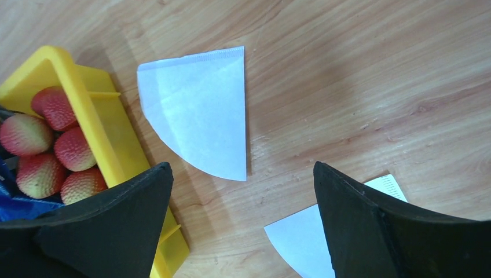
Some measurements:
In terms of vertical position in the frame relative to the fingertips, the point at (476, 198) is further down.
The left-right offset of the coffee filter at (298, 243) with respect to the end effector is 56mm right.
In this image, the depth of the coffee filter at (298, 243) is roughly 221mm.
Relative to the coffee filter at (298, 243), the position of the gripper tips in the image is higher.
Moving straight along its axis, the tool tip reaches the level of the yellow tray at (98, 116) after 74mm.
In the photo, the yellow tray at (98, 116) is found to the left of the gripper.
